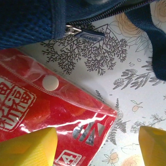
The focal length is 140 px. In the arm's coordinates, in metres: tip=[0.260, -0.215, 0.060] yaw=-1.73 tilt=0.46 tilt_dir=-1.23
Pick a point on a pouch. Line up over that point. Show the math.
Pouch: pixel (36, 114)
Going straight down, the gripper lands at: (82, 111)
Offset right in the picture ≈ -0.039 m
Offset up in the picture ≈ 0.006 m, ignoring height (the point only appears below the landing spot because of the viewpoint)
Picture right, in the arm's axes = (cos(yaw), sin(yaw)) = (cos(-1.73), sin(-1.73)) = (-0.159, -0.987)
Picture up, in the arm's axes = (-sin(yaw), cos(yaw)) = (0.987, -0.159)
Move = offset right × picture right + offset up × picture up = -0.039 × (-0.159, -0.987) + 0.006 × (0.987, -0.159) = (0.012, 0.038) m
Goal = tip + move = (0.260, -0.215) + (0.012, 0.038) = (0.272, -0.177) m
Length of the move = √(0.012² + 0.038²) = 0.040 m
Lined up before moving (within 0.02 m)? 0.040 ≥ 0.02, so no
